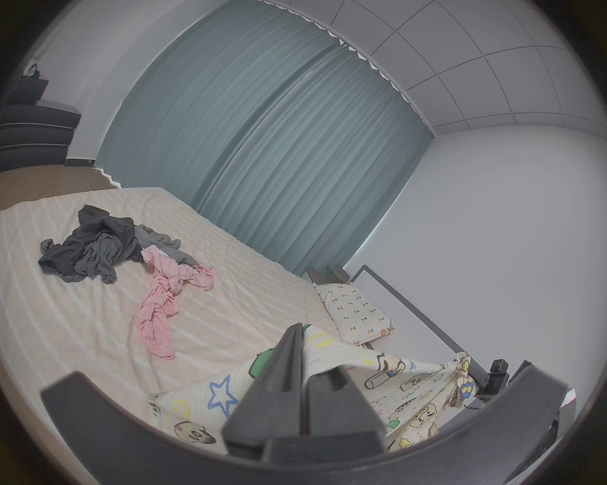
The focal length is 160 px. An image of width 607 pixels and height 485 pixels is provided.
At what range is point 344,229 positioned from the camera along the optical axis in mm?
1779

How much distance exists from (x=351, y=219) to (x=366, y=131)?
0.99 metres

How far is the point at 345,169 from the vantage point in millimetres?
1576

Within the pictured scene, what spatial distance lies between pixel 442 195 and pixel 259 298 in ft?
5.71

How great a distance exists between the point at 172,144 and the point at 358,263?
2296 millimetres

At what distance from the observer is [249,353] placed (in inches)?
18.50

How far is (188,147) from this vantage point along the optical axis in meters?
1.22

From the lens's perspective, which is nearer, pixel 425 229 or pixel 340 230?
pixel 425 229

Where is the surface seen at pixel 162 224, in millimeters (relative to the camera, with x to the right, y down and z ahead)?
(-756, -94, 718)

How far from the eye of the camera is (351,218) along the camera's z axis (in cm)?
175.5

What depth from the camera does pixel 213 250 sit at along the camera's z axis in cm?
89.7

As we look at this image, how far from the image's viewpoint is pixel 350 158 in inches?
60.89

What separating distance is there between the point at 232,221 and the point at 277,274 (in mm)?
723

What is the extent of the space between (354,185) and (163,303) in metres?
1.77

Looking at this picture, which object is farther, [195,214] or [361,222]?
[361,222]

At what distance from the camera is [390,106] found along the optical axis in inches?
56.38

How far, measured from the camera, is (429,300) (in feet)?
2.90

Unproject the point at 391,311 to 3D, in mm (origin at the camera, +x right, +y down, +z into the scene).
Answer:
(666, 514, 1075)

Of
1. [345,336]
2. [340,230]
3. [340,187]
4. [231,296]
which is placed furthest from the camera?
[340,230]

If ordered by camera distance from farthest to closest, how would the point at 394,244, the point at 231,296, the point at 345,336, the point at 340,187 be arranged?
the point at 340,187, the point at 394,244, the point at 345,336, the point at 231,296

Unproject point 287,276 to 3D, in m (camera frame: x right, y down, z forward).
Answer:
(-0.118, 0.282, 1.323)

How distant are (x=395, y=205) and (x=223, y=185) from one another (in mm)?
1864

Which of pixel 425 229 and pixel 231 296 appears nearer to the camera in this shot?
pixel 231 296
